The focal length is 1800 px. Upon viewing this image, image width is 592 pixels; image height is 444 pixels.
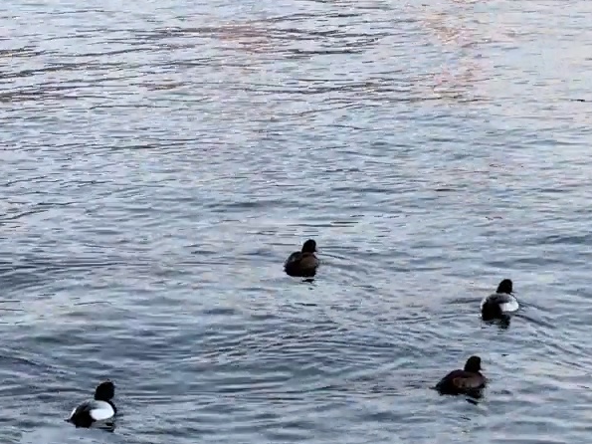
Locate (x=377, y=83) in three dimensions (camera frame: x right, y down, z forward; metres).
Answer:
(1.97, -3.35, 43.62)

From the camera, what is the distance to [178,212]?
32.6m

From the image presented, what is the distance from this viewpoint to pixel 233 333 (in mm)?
25855

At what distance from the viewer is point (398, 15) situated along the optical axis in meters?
53.9

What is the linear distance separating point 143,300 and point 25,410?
494 cm

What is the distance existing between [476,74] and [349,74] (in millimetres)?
3110

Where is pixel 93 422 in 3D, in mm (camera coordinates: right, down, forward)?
(-2501, 2470, 22022)

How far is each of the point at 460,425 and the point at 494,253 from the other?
8.04 metres

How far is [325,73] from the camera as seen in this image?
44786mm

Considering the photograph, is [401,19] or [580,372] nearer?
[580,372]

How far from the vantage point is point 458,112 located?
40600 millimetres

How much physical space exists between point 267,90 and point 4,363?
63.8 ft

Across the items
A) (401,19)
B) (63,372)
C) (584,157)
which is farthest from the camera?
(401,19)

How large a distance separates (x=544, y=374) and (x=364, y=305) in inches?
141

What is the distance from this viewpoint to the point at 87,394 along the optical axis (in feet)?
76.0

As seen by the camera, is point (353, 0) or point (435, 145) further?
point (353, 0)

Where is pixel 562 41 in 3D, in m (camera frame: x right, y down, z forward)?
(7.22, -4.89, 49.05)

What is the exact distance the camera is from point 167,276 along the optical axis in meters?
28.6

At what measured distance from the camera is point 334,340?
83.5 ft

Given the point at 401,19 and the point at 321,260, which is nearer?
the point at 321,260

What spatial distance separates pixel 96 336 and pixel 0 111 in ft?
53.3

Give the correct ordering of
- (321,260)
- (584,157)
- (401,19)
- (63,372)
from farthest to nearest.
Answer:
(401,19) → (584,157) → (321,260) → (63,372)

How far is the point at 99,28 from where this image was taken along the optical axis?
168ft
